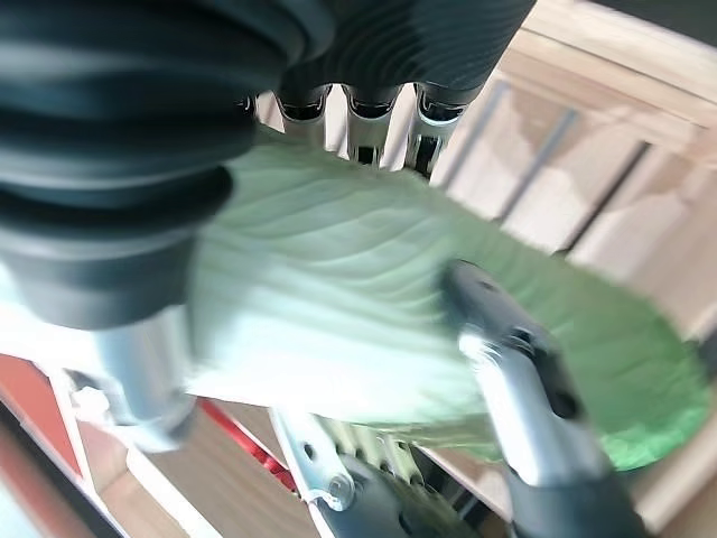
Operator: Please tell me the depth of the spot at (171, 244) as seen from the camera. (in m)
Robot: approximately 0.062 m
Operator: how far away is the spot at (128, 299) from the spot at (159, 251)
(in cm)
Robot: approximately 1.1 cm
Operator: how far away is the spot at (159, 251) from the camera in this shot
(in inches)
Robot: approximately 2.4 in
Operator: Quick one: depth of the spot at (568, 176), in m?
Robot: approximately 0.332 m
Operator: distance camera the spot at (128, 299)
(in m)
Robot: approximately 0.062 m
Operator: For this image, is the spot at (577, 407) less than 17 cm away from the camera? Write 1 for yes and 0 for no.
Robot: 1
